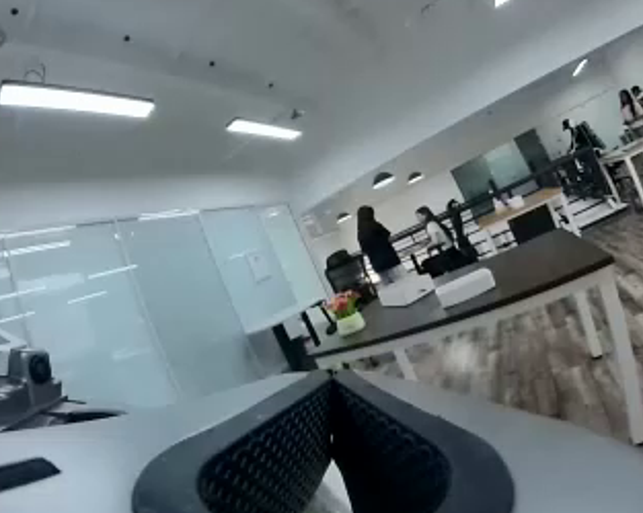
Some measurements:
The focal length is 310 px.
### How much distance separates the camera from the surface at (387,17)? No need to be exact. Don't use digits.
eleven feet

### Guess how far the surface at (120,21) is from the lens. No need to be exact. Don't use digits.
seven feet

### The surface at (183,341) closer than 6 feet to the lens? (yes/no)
no

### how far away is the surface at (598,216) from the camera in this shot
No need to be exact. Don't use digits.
ten feet

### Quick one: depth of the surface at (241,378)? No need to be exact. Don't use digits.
eleven feet

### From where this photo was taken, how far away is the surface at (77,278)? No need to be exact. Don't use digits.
eight feet

